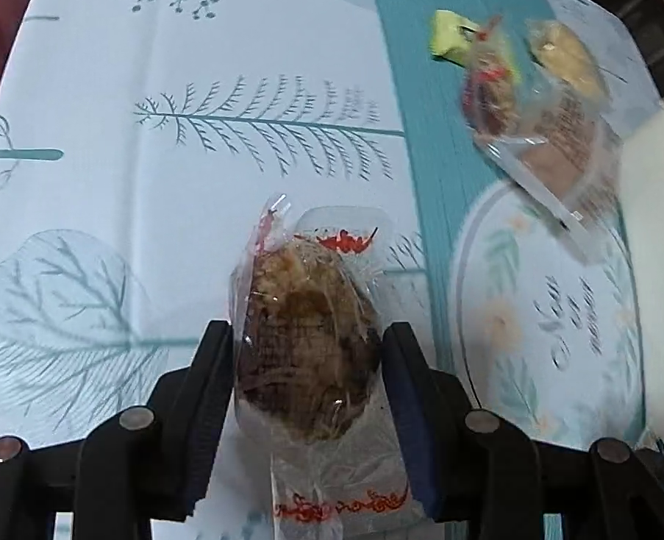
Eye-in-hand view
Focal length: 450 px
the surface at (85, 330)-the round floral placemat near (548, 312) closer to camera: The surface at (85, 330)
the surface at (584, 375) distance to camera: 0.263 metres
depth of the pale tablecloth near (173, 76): 0.210 metres
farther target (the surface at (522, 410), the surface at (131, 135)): The surface at (522, 410)
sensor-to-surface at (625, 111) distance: 0.383 metres
